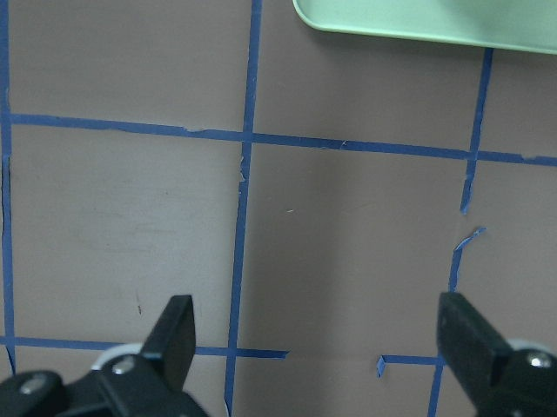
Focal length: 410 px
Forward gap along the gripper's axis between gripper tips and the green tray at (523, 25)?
Around 29.8 centimeters.

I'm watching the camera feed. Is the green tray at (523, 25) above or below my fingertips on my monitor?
Above.

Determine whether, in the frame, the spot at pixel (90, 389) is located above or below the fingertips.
Below.

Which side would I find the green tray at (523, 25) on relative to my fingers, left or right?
Right.

